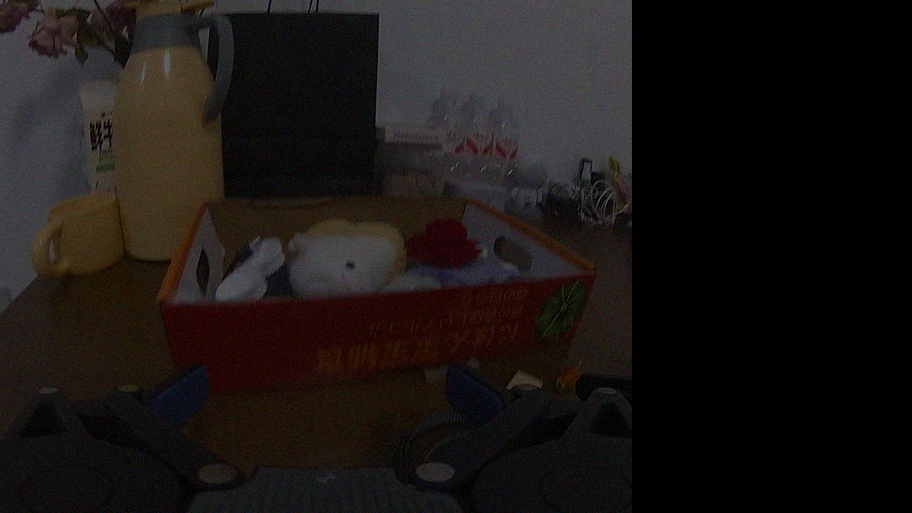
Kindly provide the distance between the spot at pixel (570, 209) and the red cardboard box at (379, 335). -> I get 68.3cm.
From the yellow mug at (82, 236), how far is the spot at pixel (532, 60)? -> ~86.8cm
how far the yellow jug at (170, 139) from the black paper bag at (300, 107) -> Roughly 22.0cm in a straight line.
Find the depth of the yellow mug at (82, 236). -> Its depth is about 37.0cm.
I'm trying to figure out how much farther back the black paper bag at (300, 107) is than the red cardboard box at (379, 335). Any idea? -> Looks like 29.8cm.
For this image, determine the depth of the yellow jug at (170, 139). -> It's 37.5cm away.
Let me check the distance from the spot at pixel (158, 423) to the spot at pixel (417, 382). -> approx 19.8cm
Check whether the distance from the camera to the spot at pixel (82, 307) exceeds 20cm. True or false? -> True
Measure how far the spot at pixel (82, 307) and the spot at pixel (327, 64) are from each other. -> Roughly 45.2cm.
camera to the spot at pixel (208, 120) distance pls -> The spot at pixel (208, 120) sits about 38.5cm away.
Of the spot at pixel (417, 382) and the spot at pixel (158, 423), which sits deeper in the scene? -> My answer is the spot at pixel (417, 382).
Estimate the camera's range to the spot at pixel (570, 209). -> Its depth is about 65.8cm.
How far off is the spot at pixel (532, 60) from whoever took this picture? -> Looks like 61.8cm.
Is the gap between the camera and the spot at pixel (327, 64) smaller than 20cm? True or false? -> False
